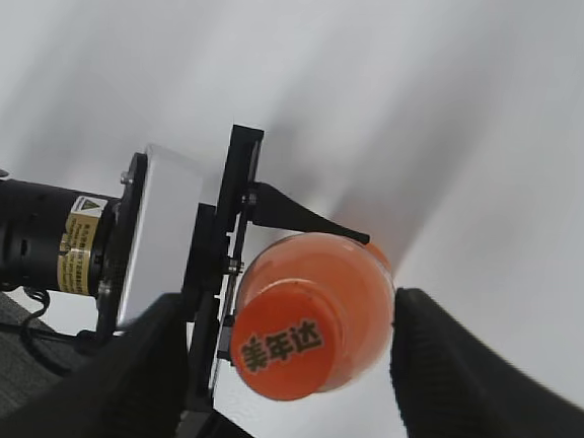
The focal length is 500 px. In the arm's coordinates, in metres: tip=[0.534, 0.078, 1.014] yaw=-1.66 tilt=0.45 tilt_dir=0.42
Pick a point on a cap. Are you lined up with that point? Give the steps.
Cap: at (285, 341)
Going straight down, the gripper lands at: (299, 320)
Error right in the image: about -0.004 m
Error up in the image: about -0.005 m
Image right, in the arm's axes = (cos(yaw), sin(yaw)) = (cos(-1.66), sin(-1.66)) = (-0.089, -0.996)
Image up, in the arm's axes = (-sin(yaw), cos(yaw)) = (0.996, -0.089)
Move = error right * image right + error up * image up = -0.004 * (-0.089, -0.996) + (-0.005) * (0.996, -0.089) = (-0.005, 0.004) m
New position = tip + move = (0.534, 0.078) + (-0.005, 0.004) = (0.529, 0.082) m
Distance to move = sqrt((-0.005)^2 + 0.004^2) = 0.006 m
Lined up (within 0.02 m)? 0.006 < 0.02, so yes
